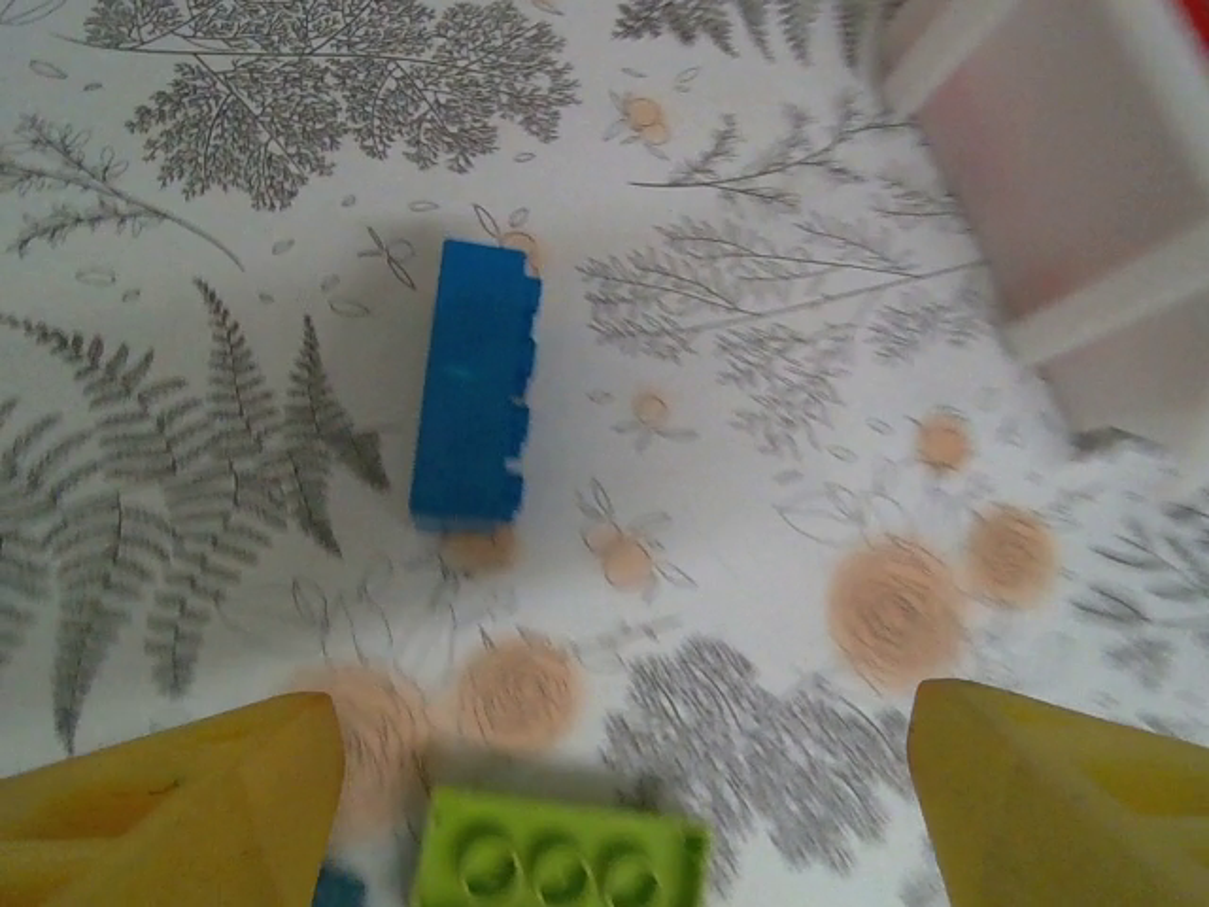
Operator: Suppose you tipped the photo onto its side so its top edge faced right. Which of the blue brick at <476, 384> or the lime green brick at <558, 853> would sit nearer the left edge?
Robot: the lime green brick
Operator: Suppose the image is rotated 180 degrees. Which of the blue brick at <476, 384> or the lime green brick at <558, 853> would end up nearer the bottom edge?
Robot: the blue brick
